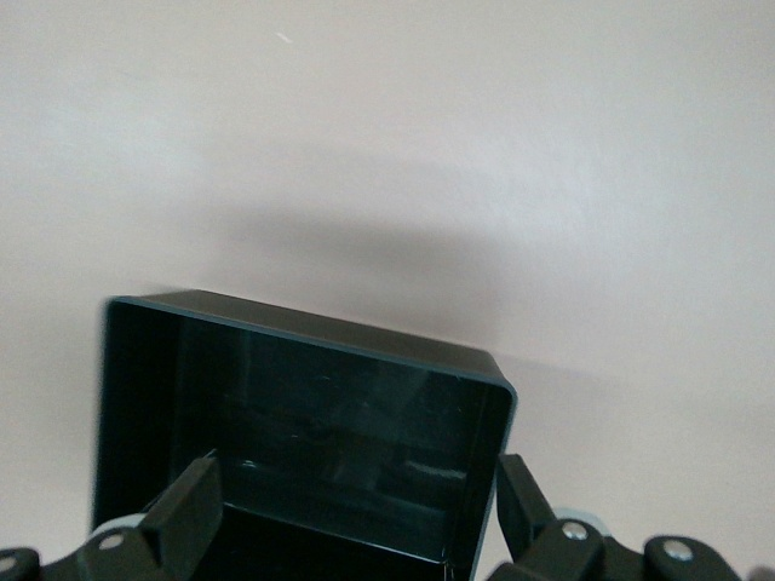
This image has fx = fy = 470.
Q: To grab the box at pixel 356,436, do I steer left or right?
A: Left
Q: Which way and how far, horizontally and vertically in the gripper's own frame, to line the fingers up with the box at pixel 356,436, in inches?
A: Left: 0.7 inches, down: 4.1 inches
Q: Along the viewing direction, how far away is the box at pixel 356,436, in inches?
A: 17.0 inches
